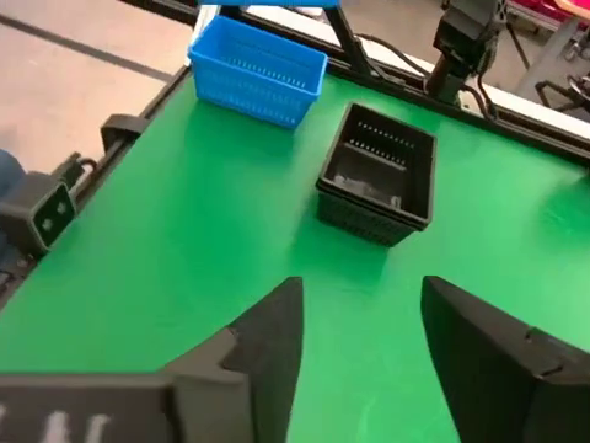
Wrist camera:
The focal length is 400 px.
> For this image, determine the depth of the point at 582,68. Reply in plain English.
From the lens, the point at 582,68 is about 315.0 cm away.
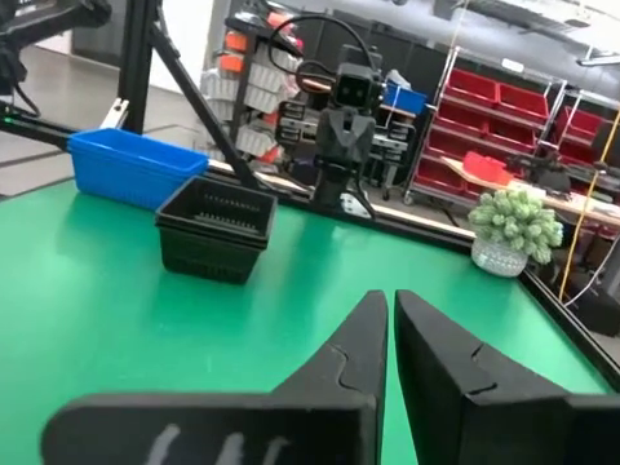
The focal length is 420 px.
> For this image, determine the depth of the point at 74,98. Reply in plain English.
From the lens, the point at 74,98 is about 394.4 cm away.
